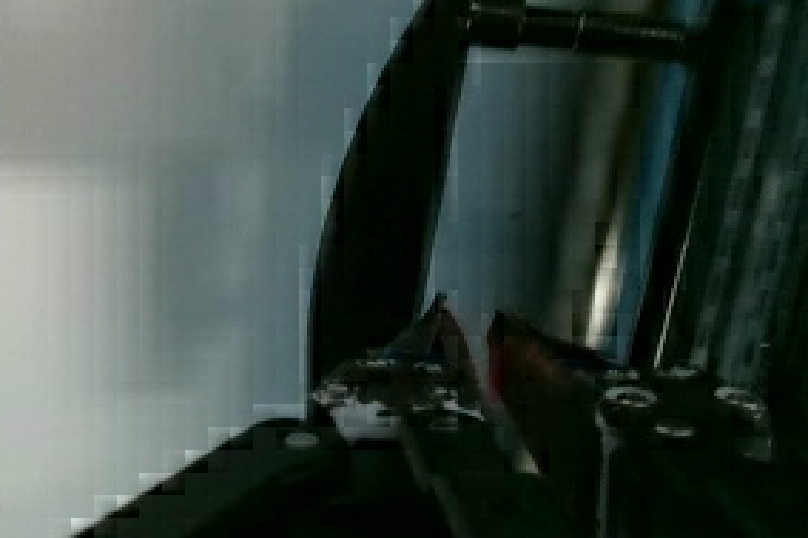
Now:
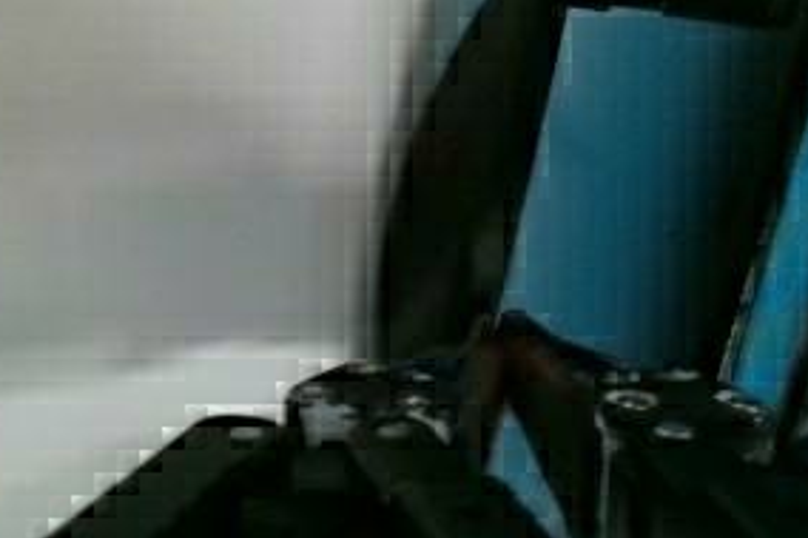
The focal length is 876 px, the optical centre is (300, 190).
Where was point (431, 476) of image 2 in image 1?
on the gripper
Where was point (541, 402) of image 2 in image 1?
on the gripper
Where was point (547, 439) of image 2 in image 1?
on the gripper
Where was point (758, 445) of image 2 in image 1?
on the gripper
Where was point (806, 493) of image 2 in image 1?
on the gripper
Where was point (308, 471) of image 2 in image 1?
on the gripper
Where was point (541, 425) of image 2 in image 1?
on the gripper
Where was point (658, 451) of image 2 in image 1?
on the gripper
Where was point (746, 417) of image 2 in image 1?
on the gripper
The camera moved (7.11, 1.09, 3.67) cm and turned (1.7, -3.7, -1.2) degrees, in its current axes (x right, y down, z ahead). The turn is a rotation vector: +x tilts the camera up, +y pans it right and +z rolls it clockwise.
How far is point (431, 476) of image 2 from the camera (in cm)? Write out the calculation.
Same point in image 1: it moves with the camera, so can't triangulate
Depth ≈ 9.1 cm
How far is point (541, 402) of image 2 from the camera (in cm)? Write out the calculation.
Same point in image 1: it moves with the camera, so can't triangulate
Depth ≈ 15.6 cm
